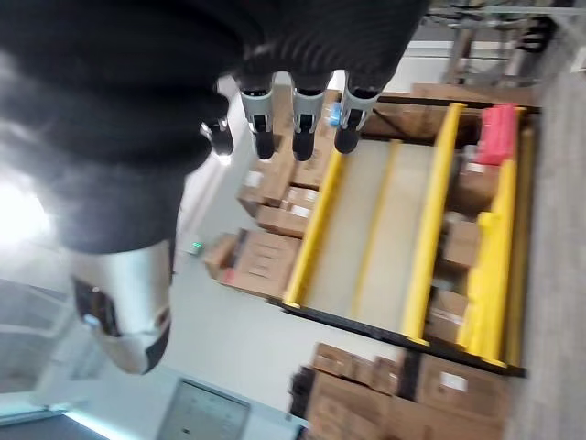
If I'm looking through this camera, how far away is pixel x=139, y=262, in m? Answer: The depth of pixel x=139, y=262 is 0.080 m.
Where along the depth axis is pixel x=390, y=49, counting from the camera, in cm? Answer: From where the picture was taken, pixel x=390, y=49 is about 8.7 cm away.
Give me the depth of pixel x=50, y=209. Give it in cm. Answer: The z-distance from the camera to pixel x=50, y=209 is 6.4 cm.
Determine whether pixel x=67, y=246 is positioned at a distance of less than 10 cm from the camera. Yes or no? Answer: Yes
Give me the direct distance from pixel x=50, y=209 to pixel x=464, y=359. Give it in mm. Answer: The distance from pixel x=50, y=209 to pixel x=464, y=359 is 1829 mm.
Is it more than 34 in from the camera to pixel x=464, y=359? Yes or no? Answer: Yes
